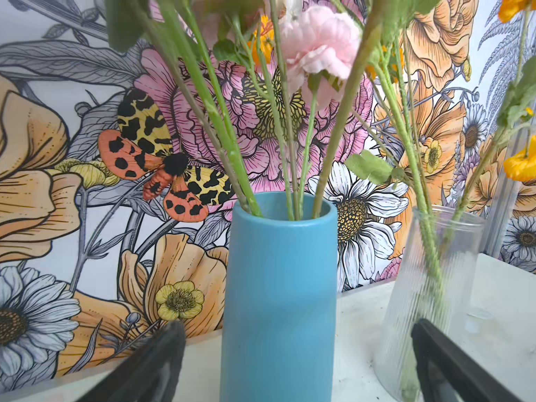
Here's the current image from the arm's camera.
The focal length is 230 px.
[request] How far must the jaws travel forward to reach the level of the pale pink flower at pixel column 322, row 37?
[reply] Estimated 14.6 cm.
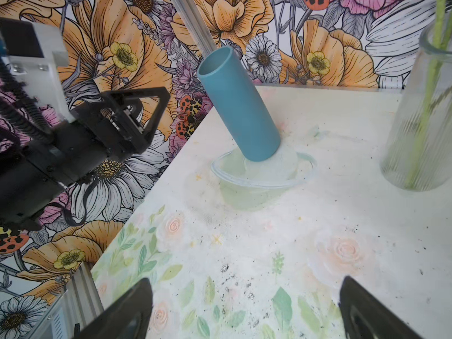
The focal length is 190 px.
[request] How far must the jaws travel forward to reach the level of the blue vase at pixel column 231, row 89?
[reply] Estimated 28.0 cm.
